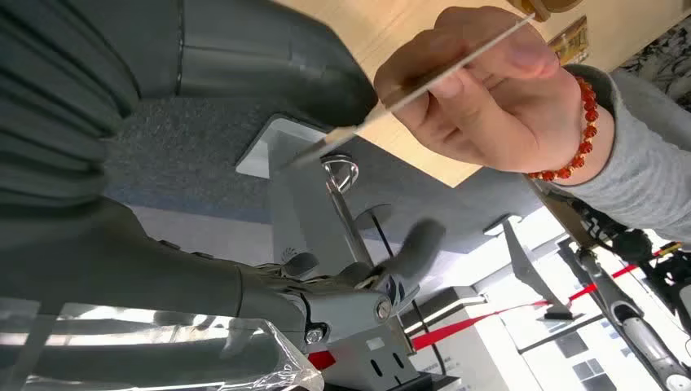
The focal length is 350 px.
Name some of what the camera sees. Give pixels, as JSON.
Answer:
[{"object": "card", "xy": [456, 64]}]

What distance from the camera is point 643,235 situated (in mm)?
1439
